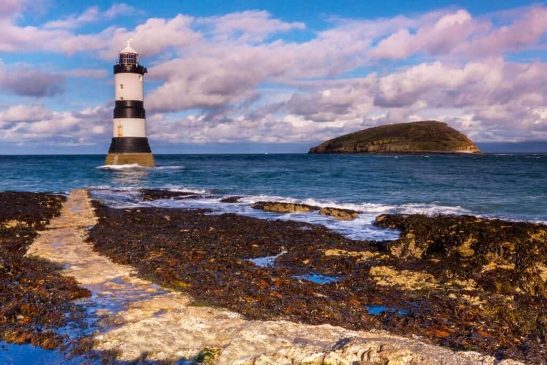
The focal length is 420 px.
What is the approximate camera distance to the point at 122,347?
5.57 metres

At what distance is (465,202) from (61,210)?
21.9m

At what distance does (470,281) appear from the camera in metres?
8.88

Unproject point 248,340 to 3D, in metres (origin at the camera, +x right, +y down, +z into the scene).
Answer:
(-0.34, 2.11, 5.59)

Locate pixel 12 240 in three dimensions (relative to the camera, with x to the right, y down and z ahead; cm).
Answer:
(-799, 177, 1277)

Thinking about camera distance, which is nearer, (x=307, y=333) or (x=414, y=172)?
(x=307, y=333)

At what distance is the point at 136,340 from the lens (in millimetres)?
5738

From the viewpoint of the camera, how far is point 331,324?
6.74m

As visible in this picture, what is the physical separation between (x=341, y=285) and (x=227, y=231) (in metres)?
6.84

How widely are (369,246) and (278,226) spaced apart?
4.51 metres

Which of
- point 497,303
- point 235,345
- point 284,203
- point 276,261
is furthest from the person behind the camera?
point 284,203

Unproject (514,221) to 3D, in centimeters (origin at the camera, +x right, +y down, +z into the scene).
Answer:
(1025, 166, 1772)

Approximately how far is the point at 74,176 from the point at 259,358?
50.1 meters

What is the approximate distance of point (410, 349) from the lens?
5.40m

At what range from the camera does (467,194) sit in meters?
28.5

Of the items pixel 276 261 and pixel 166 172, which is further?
pixel 166 172

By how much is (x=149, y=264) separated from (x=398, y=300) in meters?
5.73

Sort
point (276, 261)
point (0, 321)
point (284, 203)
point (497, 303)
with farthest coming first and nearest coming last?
point (284, 203) > point (276, 261) > point (497, 303) > point (0, 321)

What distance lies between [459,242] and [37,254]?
439 inches

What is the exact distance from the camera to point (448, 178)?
41.9 m

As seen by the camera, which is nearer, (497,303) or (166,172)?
(497,303)

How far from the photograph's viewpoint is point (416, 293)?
840 cm

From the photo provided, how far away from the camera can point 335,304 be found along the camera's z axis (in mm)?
7543
